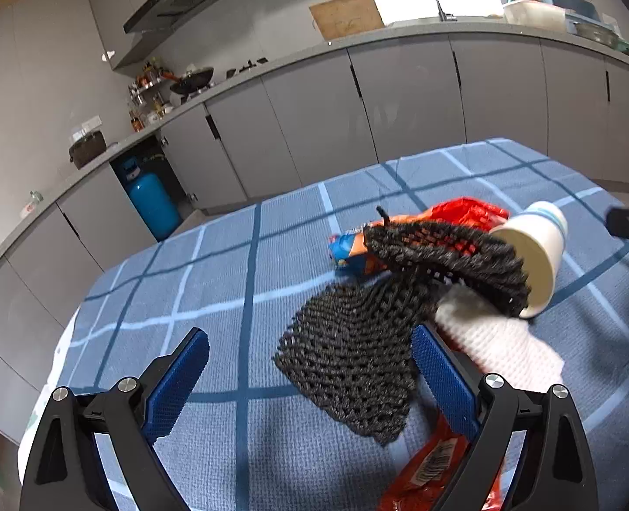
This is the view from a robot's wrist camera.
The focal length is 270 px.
Q: Depth of the blue checked tablecloth at <224, 273> from the viewer? Round it. Write numbers in words.
A: thirty-two centimetres
Q: What is the distance between the camera and the spot at <299, 151>? Round it. Write numbers in words.
A: one hundred twenty-seven centimetres
Q: What's the depth of the spot at <261, 92> in this frame? Round it. Write numbers in words.
A: one hundred nine centimetres
Q: So how much further back is the spot at <214, 107> than the spot at <391, 318>, then? Round it. Write numbers in words.
A: one hundred five centimetres
Q: In terms of depth, which comes first from the camera: the spot at <234, 396> or the spot at <422, 155>?
A: the spot at <234, 396>
Q: What's the distance from my viewpoint to the spot at <430, 396>? Round it. Write numbers in words.
A: fourteen centimetres
